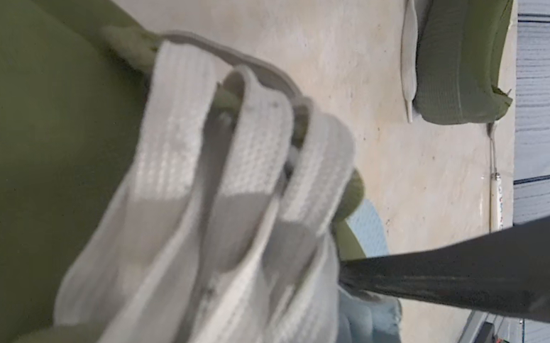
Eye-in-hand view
| pixel (543, 90) camera range (m) | 0.703 |
| pixel (295, 210)/pixel (422, 166) closer to camera | pixel (295, 210) |
| pixel (353, 34) z distance from camera (m) | 0.290 |
